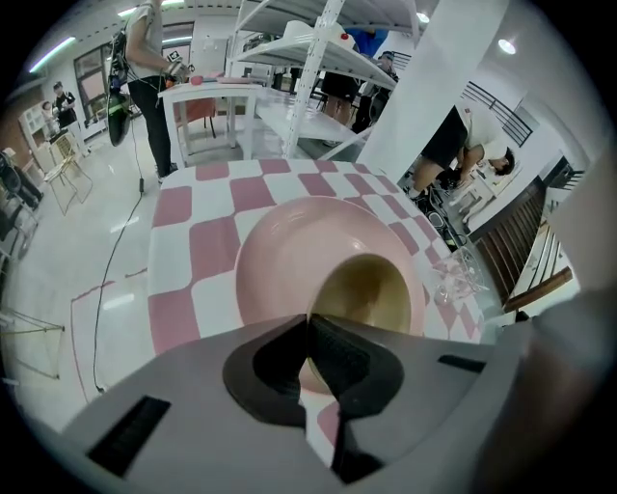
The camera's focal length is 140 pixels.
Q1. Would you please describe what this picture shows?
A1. A gripper reaches toward a yellowish-olive bowl and a pink plate on a checkered table, with people and white shelving in the room behind.

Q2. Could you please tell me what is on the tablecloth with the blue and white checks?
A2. The checks are actually pink and white.

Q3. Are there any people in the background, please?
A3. Yes, there are several.

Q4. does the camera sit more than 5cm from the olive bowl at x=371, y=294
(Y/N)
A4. Y

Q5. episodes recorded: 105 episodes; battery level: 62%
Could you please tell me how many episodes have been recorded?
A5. 105 episodes have been recorded.

